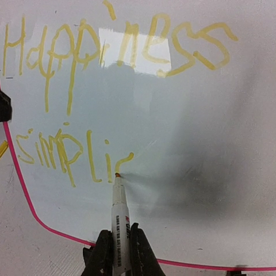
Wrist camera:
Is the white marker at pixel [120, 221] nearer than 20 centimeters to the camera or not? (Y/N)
Y.
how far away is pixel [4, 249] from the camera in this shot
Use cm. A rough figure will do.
21 centimeters.
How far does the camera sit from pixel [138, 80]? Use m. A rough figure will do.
0.11 meters.
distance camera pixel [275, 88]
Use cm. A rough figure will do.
9 centimeters.
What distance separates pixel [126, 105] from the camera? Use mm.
118 millimeters.
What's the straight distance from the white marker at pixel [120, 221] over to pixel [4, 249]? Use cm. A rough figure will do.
24 centimeters.
